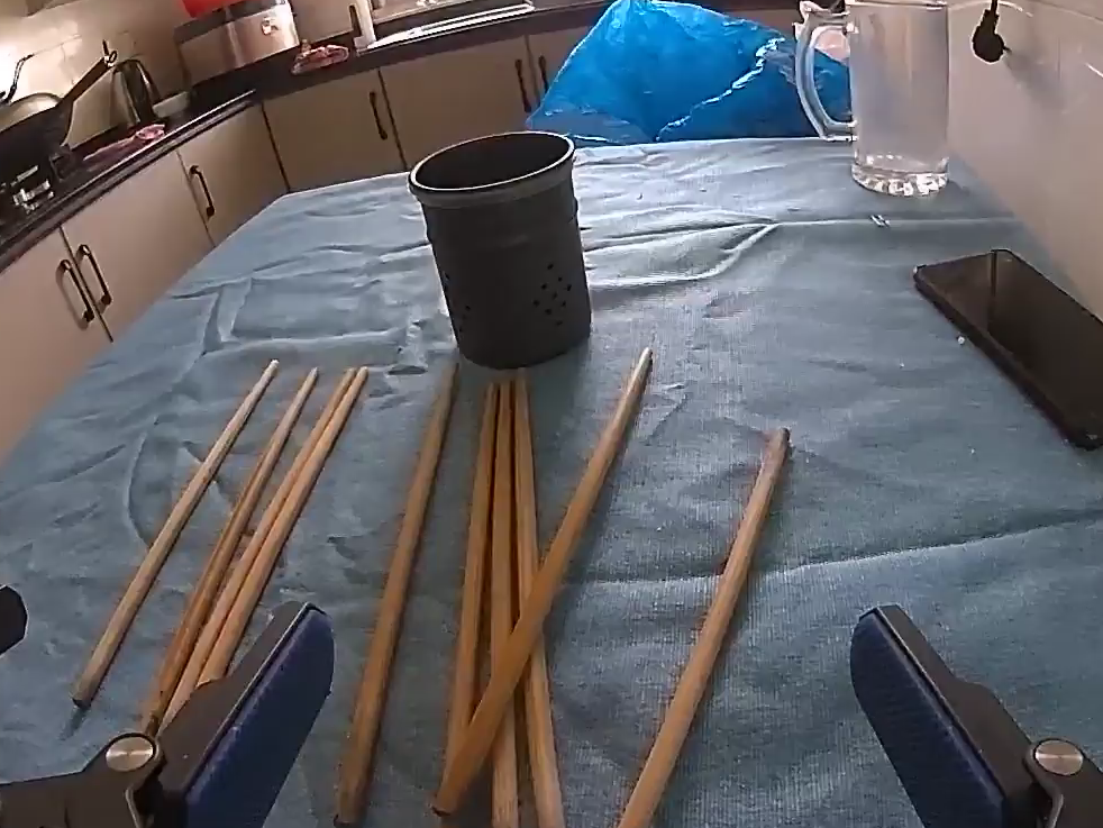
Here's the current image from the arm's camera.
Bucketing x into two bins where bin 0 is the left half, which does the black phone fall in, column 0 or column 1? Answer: column 1
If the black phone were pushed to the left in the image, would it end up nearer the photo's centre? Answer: yes
